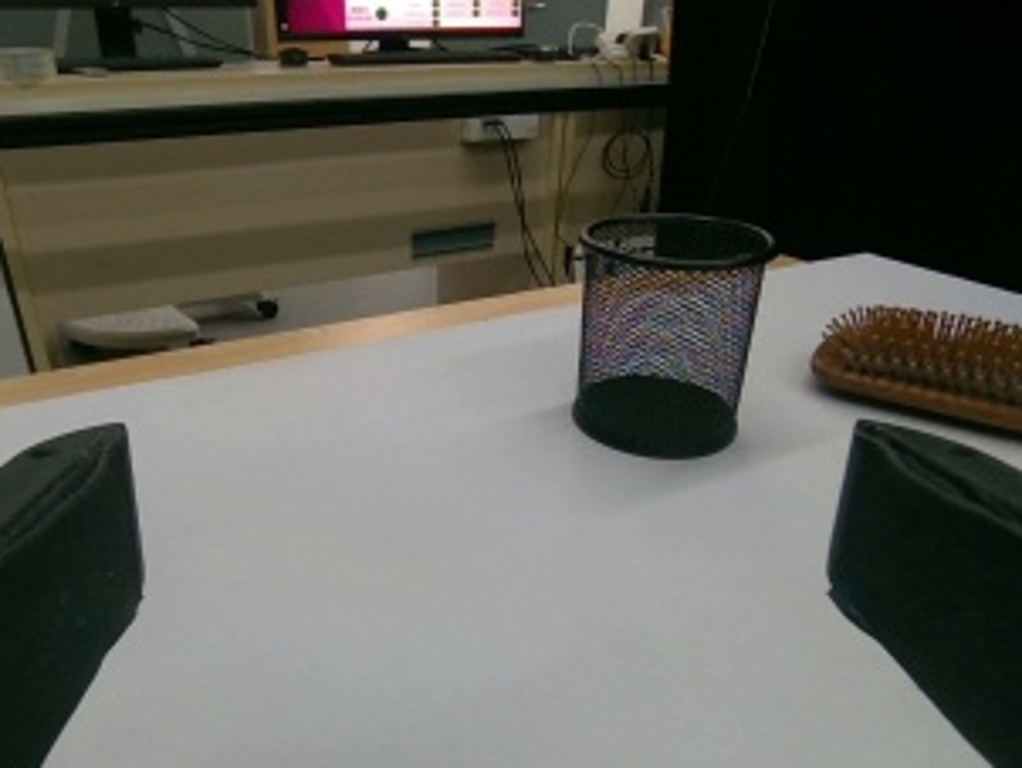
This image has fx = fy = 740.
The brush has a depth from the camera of 384 mm.
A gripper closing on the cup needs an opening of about 76 mm.
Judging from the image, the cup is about 126 mm long.
